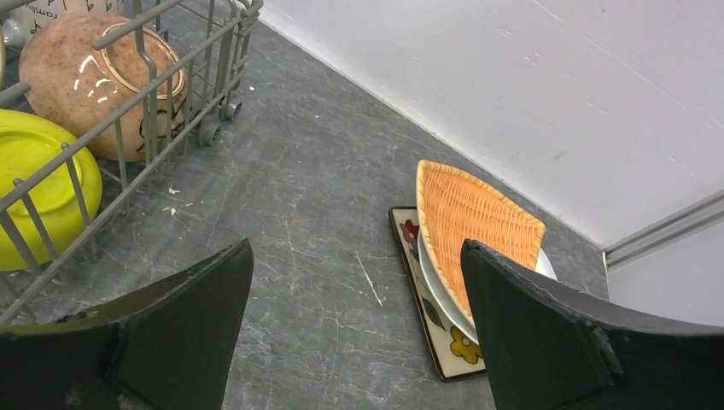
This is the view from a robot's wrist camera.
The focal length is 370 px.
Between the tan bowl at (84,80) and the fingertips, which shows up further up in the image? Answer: the tan bowl at (84,80)
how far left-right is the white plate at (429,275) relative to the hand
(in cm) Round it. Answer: right by 7cm
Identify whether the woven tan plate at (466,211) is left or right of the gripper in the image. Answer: right
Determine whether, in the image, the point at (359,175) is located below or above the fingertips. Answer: above
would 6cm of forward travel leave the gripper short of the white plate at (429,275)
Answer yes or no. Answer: yes
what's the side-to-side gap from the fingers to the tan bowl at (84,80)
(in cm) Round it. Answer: left by 20cm
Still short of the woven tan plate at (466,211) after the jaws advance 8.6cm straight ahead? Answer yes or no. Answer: yes
